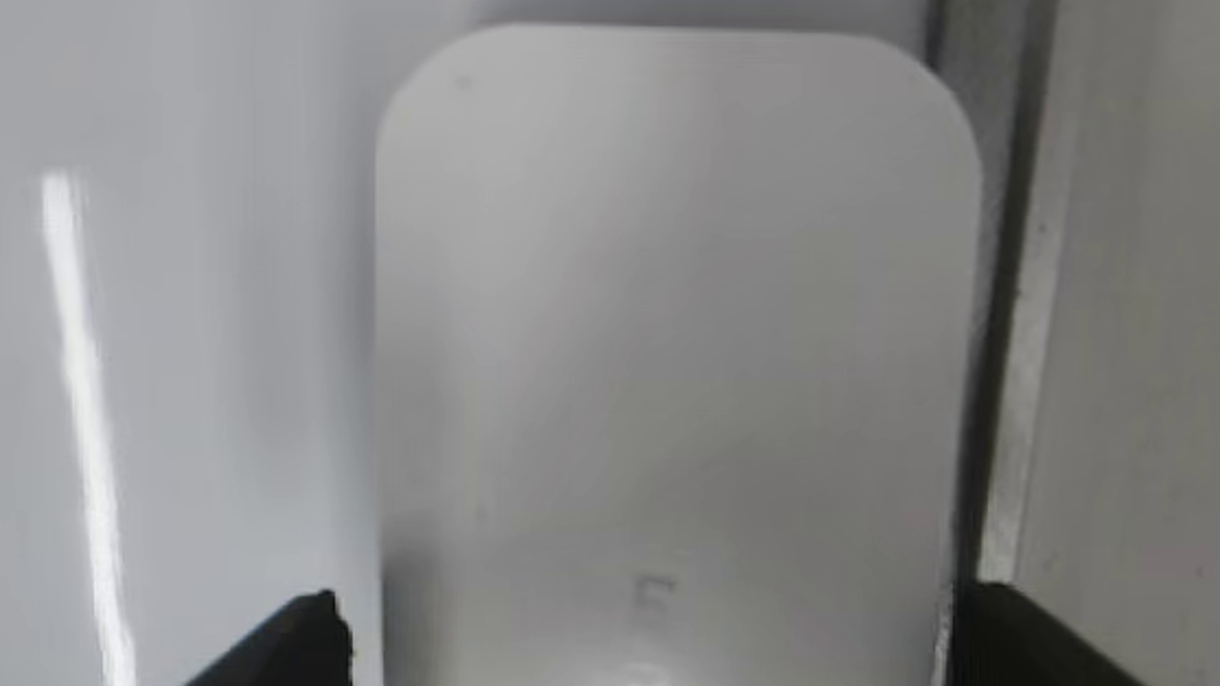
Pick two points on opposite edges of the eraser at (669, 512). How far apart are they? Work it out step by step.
Physical span ≈ 6.5 cm
Endpoints: (382, 512), (953, 512)
Span in the image = 953 − 382 = 571 px
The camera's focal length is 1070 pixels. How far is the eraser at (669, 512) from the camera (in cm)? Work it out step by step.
Depth = focal length × physical span ÷ span in the image = 1070 × 6.5 ÷ 571 = 12.2 cm
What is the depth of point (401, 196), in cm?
11.7
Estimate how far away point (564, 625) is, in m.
0.125
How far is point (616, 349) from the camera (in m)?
0.117
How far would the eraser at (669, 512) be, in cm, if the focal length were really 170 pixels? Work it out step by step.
Depth = focal length × physical span ÷ span in the image = 170 × 6.5 ÷ 571 = 1.9 cm
